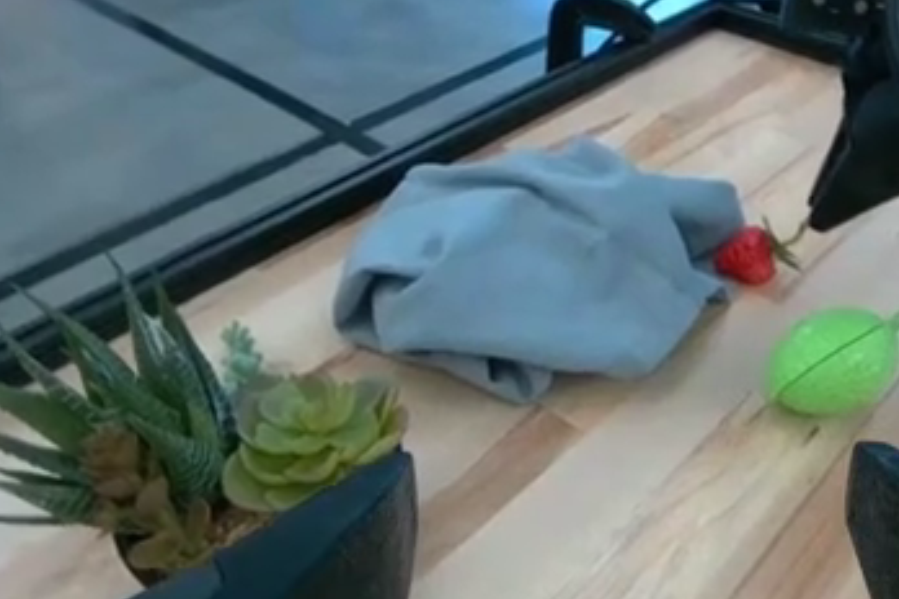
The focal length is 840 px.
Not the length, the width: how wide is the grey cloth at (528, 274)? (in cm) Best guess: 18.6 cm.
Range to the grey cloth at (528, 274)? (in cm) It's roughly 41.3 cm from the lens.
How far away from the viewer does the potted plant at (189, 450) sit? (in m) It's roughly 0.270 m from the lens.
